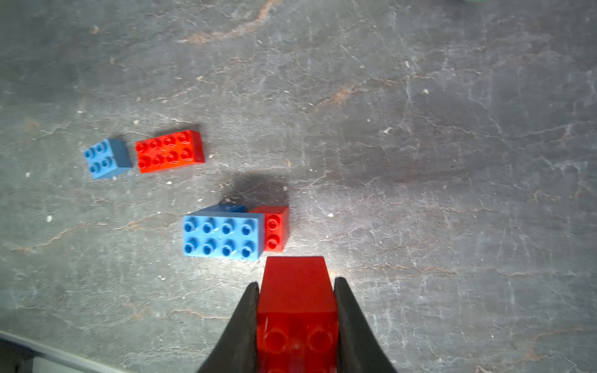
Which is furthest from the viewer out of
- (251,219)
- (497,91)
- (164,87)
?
(164,87)

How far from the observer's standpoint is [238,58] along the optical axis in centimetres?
22.0

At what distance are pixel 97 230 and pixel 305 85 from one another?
29.2 cm

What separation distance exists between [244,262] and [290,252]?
0.053 m

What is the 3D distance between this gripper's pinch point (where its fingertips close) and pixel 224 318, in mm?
184

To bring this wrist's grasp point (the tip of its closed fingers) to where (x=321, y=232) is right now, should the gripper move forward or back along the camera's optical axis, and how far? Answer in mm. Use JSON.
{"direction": "forward", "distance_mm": 120}

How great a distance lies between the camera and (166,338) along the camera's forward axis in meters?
0.244

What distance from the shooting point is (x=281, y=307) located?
7.2 cm

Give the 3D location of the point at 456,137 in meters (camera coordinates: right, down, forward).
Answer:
(0.152, -0.037, 0.195)

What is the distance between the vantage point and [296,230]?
0.718 feet

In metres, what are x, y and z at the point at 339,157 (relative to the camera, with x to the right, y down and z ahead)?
(0.046, -0.022, 0.210)

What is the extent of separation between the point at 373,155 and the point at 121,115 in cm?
28.5

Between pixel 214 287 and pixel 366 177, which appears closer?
pixel 366 177

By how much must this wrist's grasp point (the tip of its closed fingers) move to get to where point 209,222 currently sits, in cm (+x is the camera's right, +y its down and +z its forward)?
(-6.8, -2.0, 7.1)

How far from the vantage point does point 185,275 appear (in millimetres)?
238

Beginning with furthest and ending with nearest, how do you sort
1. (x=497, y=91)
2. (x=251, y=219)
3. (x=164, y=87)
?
(x=164, y=87)
(x=497, y=91)
(x=251, y=219)

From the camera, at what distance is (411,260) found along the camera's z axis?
205 mm

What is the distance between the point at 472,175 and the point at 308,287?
201mm

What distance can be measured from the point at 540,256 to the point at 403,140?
0.157m

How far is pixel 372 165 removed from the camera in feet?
0.676

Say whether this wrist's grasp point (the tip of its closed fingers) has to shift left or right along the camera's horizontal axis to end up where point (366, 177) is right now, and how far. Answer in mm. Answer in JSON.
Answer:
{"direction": "right", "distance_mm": 71}

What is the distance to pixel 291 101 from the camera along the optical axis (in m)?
0.214

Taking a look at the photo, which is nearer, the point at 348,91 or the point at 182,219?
the point at 348,91

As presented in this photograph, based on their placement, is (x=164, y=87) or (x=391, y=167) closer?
(x=391, y=167)

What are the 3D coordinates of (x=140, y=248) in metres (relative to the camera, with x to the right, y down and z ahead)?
(-0.180, 0.075, 0.245)

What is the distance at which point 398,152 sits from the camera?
20.2 centimetres

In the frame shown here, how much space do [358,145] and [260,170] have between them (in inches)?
4.05
